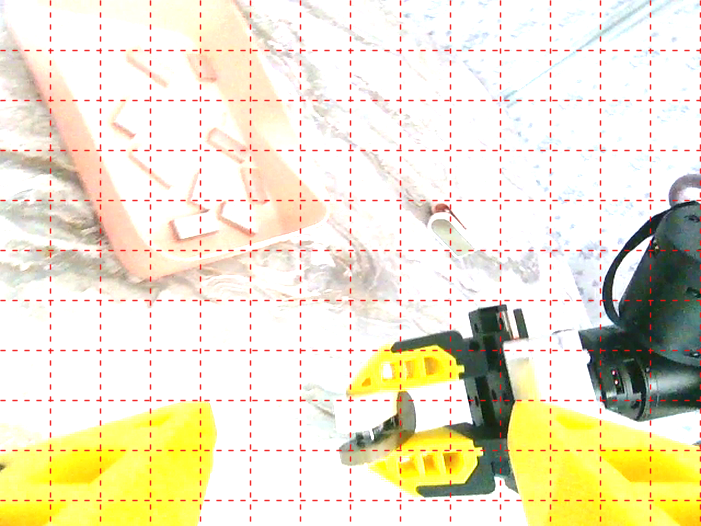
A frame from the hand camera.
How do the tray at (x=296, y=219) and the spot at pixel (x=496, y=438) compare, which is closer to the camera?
the spot at pixel (x=496, y=438)
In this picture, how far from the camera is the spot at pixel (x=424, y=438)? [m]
around 0.226 m
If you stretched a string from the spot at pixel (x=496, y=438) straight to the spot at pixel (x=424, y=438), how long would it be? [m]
around 0.037 m
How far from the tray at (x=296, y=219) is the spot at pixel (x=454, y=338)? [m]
around 0.136 m
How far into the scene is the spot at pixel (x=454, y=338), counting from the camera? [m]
around 0.226 m
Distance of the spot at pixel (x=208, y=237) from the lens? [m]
around 0.259 m
